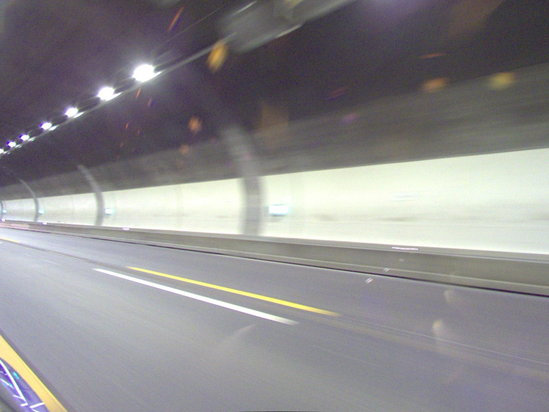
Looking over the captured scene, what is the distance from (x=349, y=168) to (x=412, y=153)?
8.53ft

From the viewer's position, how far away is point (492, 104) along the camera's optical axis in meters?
9.98

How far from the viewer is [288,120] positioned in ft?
48.3

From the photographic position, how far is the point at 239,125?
16582 millimetres

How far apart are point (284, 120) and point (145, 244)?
25.4ft

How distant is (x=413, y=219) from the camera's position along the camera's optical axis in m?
12.1

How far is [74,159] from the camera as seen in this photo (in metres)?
30.6

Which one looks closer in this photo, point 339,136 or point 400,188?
point 400,188

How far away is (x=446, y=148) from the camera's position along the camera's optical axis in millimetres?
11340

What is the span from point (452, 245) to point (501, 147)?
5.81m

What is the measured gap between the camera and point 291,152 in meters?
15.6

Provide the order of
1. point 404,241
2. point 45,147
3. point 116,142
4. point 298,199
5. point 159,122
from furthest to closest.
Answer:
1. point 45,147
2. point 116,142
3. point 159,122
4. point 298,199
5. point 404,241

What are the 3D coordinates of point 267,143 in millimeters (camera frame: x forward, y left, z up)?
(16264, 334, 2868)

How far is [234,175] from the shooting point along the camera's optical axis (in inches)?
734

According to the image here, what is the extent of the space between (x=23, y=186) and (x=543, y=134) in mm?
55532

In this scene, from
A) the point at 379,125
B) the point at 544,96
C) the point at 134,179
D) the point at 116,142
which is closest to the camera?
the point at 544,96

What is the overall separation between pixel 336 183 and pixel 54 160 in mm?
30579

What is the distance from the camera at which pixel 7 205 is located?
56266mm

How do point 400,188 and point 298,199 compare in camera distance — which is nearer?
point 400,188

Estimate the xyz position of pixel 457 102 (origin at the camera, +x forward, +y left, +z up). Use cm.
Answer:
(1052, -570, 312)

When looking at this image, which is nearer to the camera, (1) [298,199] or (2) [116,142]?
(1) [298,199]

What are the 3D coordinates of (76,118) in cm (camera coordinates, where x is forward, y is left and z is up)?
(2370, 1360, 580)

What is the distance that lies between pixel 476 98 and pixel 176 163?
56.1 ft
